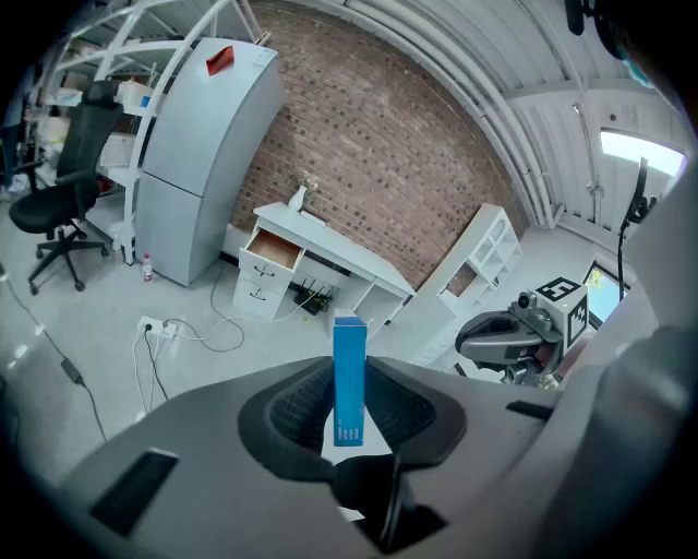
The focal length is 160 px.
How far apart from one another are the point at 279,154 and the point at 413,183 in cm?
129.0

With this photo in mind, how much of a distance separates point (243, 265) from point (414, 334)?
1.822 meters

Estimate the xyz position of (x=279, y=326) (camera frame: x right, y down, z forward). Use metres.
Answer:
(-0.588, 0.398, 1.278)

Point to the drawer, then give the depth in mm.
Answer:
(273, 250), 1052 mm

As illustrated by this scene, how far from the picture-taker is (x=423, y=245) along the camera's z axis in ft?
6.056

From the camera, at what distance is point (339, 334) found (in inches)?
4.35

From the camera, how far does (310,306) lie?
1.648m

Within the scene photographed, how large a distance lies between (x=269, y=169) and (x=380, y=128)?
104.9 centimetres

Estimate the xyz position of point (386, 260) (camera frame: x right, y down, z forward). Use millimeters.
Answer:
(410, -213, 1842)

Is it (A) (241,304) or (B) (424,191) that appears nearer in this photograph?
(A) (241,304)

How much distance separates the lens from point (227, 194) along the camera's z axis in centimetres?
101.7

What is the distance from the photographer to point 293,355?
3.760 feet

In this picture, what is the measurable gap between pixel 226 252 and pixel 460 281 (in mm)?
3026

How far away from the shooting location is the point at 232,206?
121.3 cm

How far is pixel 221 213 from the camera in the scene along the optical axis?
107.9 centimetres

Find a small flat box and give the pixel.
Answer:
(350, 355)

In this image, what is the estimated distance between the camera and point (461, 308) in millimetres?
2040

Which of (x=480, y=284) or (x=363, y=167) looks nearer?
(x=363, y=167)

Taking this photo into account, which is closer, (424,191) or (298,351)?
(298,351)
